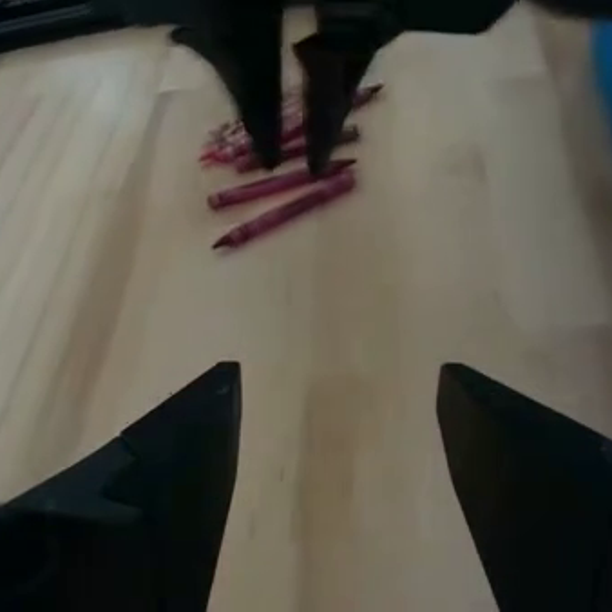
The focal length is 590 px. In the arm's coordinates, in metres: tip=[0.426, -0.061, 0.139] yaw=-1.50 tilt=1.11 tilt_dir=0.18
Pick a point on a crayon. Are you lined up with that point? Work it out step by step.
Crayon: at (245, 230)
Spot straight below the gripper: (404, 597)
Gap right in the picture ≈ -0.065 m
Gap up in the picture ≈ 0.191 m
Picture right, in the arm's axes = (cos(yaw), sin(yaw)) = (cos(-1.50), sin(-1.50)) = (0.071, -0.997)
Picture up, in the arm's axes = (-sin(yaw), cos(yaw)) = (0.997, 0.071)
Move = gap right × picture right + gap up × picture up = -0.065 × (0.071, -0.997) + 0.191 × (0.997, 0.071) = (0.186, 0.078) m
Goal = tip + move = (0.426, -0.061) + (0.186, 0.078) = (0.612, 0.017) m
Length of the move = √(0.186² + 0.078²) = 0.202 m
Lined up (within 0.02 m)? 0.202 ≥ 0.02, so no
